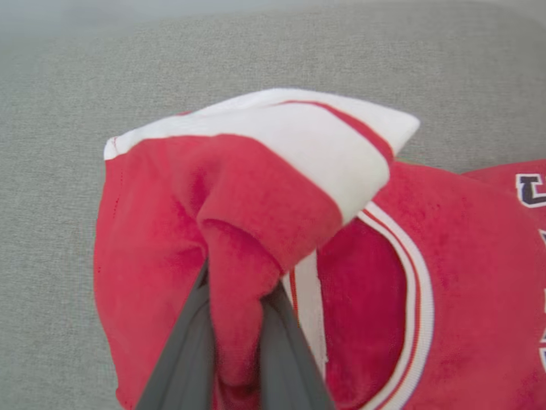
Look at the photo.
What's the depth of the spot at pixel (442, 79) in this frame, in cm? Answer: 22.7 cm from the camera.
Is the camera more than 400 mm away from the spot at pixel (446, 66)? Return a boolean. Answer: false
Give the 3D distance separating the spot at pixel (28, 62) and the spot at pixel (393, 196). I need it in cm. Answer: About 35.0 cm.
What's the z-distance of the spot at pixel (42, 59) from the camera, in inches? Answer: About 9.8 in.
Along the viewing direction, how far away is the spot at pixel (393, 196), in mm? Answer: It's about 153 mm away.
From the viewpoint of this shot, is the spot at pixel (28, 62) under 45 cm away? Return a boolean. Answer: true
